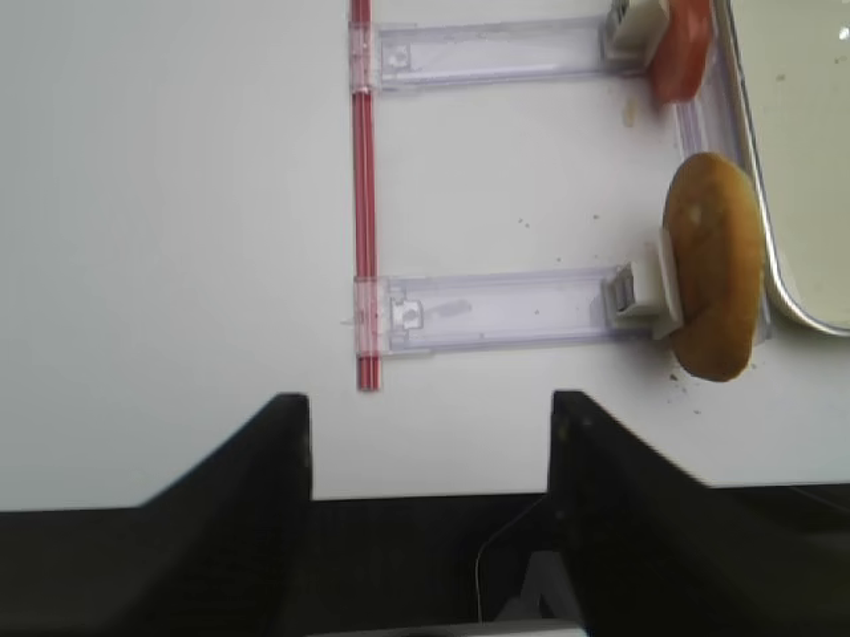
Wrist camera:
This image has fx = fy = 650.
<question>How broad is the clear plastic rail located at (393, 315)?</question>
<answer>3.6cm.</answer>
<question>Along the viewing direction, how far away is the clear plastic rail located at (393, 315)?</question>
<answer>31.5cm.</answer>
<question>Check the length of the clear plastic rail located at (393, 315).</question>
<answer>12.0cm.</answer>
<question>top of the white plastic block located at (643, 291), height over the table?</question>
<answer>5.6cm.</answer>
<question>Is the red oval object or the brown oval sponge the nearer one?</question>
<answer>The brown oval sponge.</answer>
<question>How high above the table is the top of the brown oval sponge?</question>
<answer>9.4cm.</answer>
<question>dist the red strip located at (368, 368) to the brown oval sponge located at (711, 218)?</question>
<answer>16.2cm.</answer>
